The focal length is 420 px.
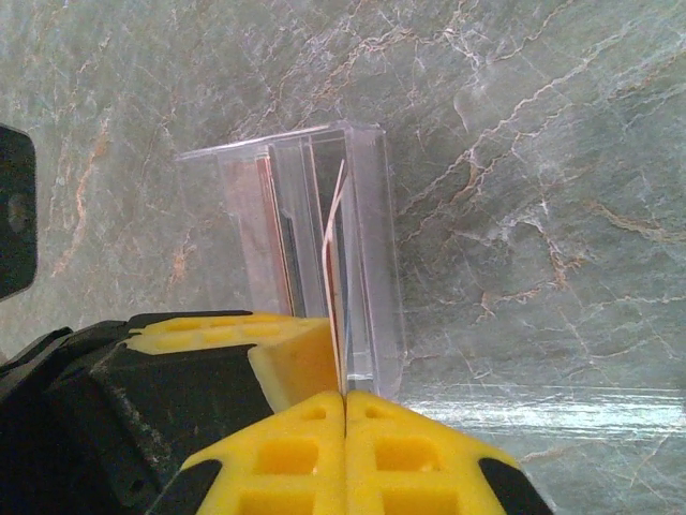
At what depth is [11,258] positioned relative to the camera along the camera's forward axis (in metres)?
0.100

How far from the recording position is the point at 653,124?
0.127 m

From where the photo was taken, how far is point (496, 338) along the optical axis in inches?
6.75

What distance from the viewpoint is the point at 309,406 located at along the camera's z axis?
0.270ft

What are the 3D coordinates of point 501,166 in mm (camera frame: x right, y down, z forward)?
(56, -32, 153)

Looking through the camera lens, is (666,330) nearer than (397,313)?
Yes

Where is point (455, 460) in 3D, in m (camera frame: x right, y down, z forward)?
(0.016, 0.031, 0.063)

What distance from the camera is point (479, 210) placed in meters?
0.162

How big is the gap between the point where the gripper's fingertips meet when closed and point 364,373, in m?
0.108

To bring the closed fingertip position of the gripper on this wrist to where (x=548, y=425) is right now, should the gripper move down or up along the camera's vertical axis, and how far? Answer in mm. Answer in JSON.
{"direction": "down", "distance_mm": 35}

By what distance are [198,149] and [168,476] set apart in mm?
179

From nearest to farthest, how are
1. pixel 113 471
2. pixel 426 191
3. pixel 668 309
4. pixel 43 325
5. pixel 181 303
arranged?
pixel 113 471, pixel 668 309, pixel 426 191, pixel 181 303, pixel 43 325

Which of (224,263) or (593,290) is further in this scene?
(224,263)

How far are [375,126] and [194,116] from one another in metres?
0.111

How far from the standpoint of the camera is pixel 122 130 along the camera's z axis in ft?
0.866

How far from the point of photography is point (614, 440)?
158mm

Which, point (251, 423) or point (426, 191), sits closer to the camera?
point (251, 423)

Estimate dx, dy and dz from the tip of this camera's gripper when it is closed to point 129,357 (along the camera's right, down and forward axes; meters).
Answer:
(-0.053, -0.010, 0.007)

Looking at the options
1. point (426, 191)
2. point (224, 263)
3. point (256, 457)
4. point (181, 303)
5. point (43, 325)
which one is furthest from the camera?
point (43, 325)

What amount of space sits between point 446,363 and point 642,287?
82 millimetres

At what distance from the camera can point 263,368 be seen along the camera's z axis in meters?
0.104

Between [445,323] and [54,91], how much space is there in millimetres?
310

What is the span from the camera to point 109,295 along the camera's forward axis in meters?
0.327

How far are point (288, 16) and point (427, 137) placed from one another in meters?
0.084

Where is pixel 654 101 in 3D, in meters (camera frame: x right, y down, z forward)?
(0.093, -0.046, 0.126)

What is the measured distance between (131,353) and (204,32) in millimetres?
174

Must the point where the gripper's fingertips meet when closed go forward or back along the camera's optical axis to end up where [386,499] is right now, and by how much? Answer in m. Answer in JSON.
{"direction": "back", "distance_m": 0.037}
